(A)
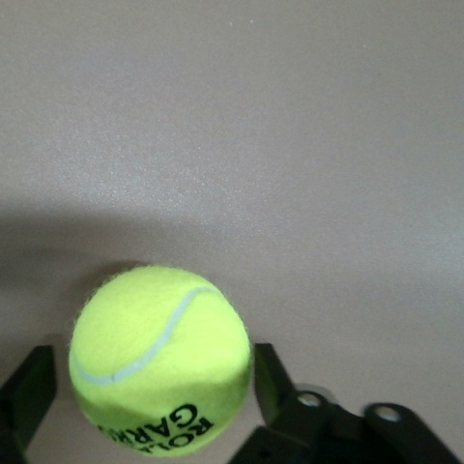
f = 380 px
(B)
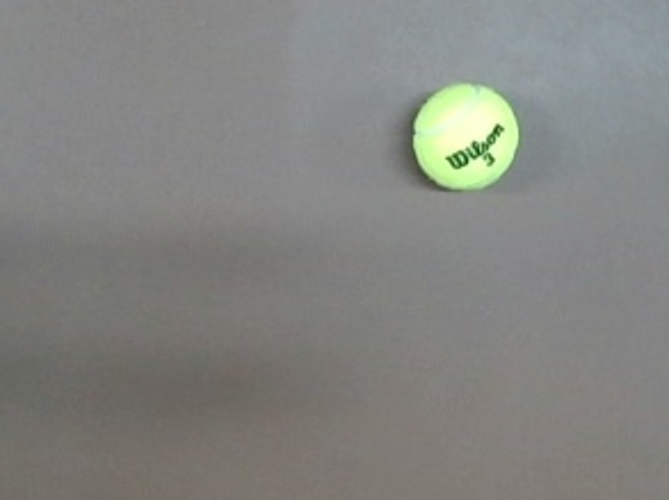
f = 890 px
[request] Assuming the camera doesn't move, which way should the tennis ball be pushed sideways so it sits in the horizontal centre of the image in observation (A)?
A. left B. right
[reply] B
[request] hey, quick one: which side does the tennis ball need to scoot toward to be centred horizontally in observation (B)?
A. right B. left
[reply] B
